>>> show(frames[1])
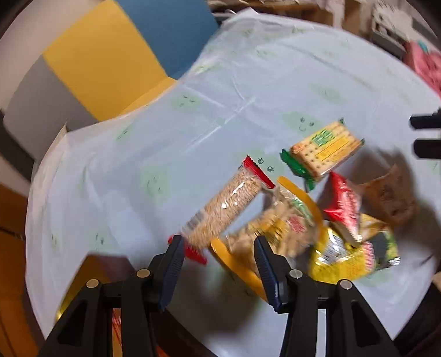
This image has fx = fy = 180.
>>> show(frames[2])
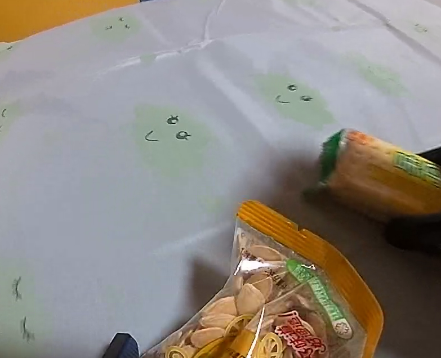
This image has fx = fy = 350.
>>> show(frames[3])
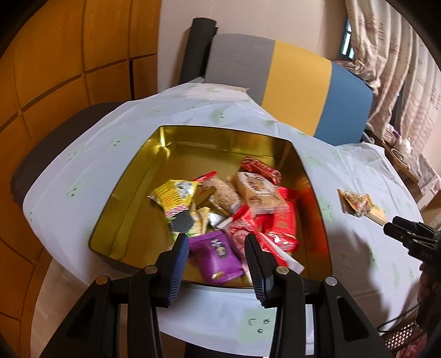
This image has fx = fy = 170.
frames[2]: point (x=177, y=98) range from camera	22.2 cm
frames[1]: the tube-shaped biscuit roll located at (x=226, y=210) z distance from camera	16.1 cm
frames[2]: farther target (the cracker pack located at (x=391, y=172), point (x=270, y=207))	point (x=270, y=207)
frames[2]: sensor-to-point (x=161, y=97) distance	22.3 cm
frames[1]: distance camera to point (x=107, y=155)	27.1 cm
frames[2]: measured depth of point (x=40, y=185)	17.2 cm
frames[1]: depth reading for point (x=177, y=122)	25.9 cm
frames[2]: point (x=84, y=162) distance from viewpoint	18.2 cm
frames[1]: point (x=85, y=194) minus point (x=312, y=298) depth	19.3 cm
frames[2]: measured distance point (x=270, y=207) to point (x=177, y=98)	10.3 cm
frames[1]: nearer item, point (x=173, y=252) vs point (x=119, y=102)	point (x=173, y=252)
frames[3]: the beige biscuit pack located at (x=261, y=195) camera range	22.2 cm
